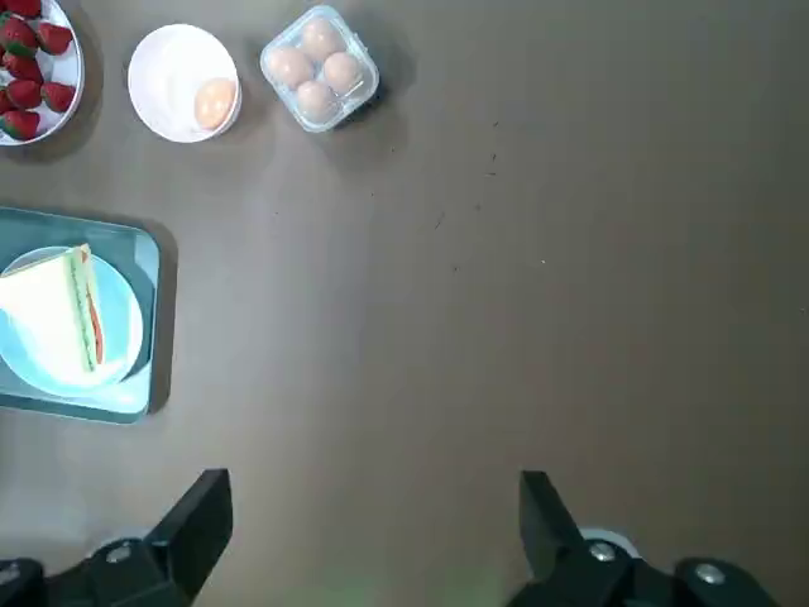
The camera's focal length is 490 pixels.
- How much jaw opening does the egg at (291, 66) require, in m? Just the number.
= 0.04
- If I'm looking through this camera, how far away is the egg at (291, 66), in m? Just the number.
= 0.50
